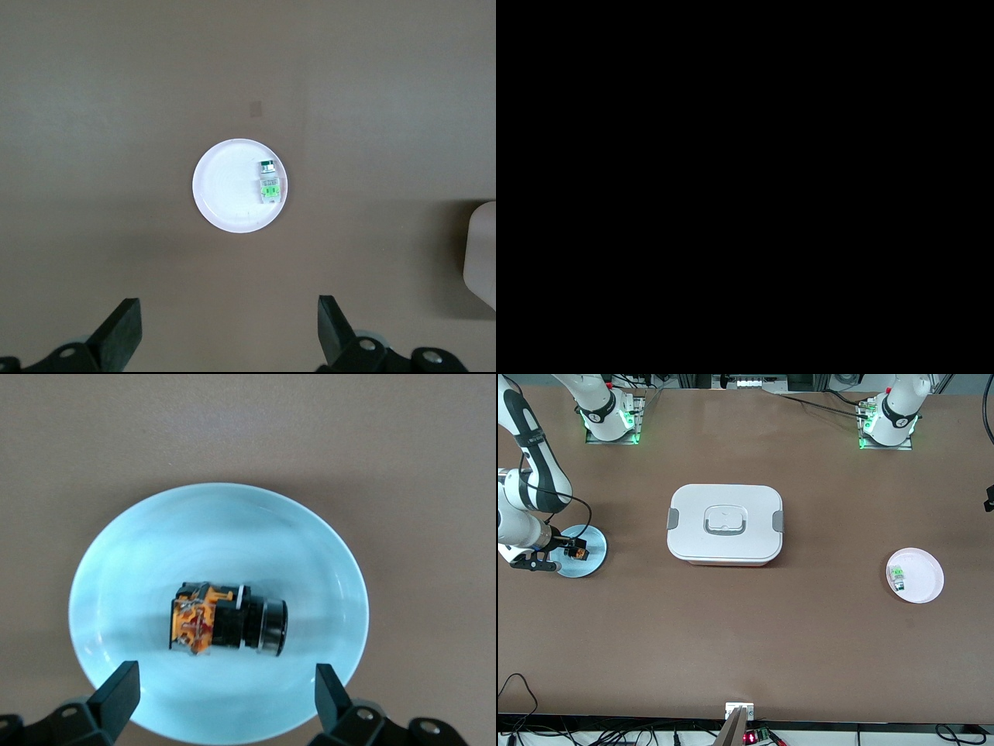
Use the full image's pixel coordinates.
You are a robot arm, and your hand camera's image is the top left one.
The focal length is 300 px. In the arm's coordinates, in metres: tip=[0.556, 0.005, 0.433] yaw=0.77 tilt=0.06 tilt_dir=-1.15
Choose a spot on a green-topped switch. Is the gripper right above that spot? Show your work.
Green-topped switch: at (267, 179)
Spot straight below the gripper: (250, 189)
Offset right in the picture: about 0.036 m
Offset up in the picture: about 0.021 m
Picture right, in the arm's axes = (cos(yaw), sin(yaw)) = (cos(0.77), sin(0.77)) = (0.718, 0.696)
Picture up, in the arm's axes = (-sin(yaw), cos(yaw)) = (-0.696, 0.718)
Move = offset right * picture right + offset up * picture up = 0.036 * (0.718, 0.696) + 0.021 * (-0.696, 0.718) = (0.011, 0.040) m
New position = tip + move = (0.556, 0.005) + (0.011, 0.040) = (0.567, 0.045) m
Distance to move = sqrt(0.011^2 + 0.040^2) = 0.041 m
Lined up (within 0.02 m)? 0.041 >= 0.02, so no
